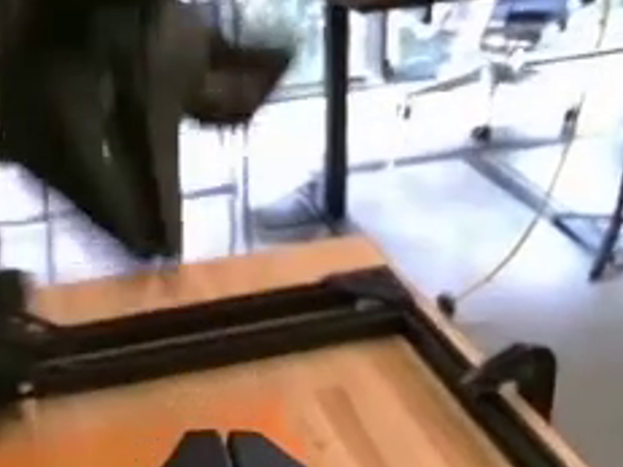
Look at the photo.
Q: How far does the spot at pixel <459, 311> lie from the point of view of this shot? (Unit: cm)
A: 247.8 cm from the camera.
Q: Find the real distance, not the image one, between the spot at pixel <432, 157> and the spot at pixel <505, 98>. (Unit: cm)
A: Best guess: 53.7 cm.
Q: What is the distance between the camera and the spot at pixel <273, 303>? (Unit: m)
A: Close to 0.764 m.
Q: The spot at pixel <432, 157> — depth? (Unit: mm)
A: Somewhere near 3450 mm.
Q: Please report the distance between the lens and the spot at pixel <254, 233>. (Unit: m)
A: Estimated at 2.838 m.
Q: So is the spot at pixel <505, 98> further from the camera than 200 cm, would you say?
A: Yes
